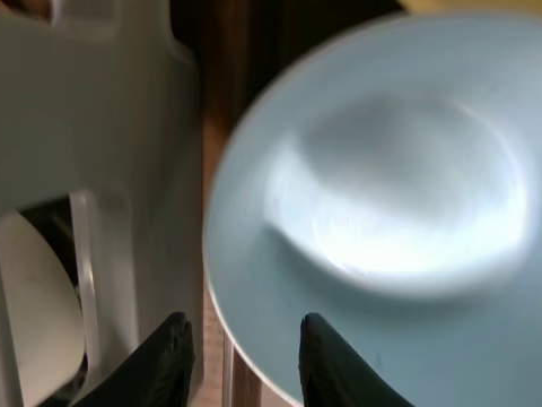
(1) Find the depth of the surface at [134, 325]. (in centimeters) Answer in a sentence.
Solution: The z-distance from the camera to the surface at [134, 325] is 10.6 cm.
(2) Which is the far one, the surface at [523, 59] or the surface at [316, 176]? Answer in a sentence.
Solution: Out of the surface at [523, 59] and the surface at [316, 176], the one further from the camera is the surface at [316, 176].
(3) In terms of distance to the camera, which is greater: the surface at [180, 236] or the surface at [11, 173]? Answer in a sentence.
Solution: Checking the surface at [180, 236] against the surface at [11, 173], the farther from the camera turns out to be the surface at [180, 236].
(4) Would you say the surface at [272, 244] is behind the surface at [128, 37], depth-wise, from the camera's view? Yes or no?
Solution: Yes
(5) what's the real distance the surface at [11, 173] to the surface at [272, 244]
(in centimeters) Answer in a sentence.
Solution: The actual distance between the surface at [11, 173] and the surface at [272, 244] is close to 9.0 cm.
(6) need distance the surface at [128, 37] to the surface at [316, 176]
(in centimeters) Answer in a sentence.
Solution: From the surface at [128, 37] to the surface at [316, 176] it is 7.5 cm.
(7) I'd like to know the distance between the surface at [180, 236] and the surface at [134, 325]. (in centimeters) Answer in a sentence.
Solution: The surface at [134, 325] lies at a distance from the surface at [180, 236] of about 3.7 cm.
